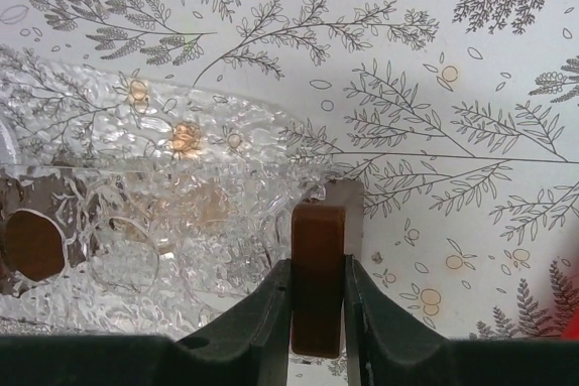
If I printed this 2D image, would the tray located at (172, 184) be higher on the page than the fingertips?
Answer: yes
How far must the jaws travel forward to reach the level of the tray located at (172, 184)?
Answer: 3.2 inches
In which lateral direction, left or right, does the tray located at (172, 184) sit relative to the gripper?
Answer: left
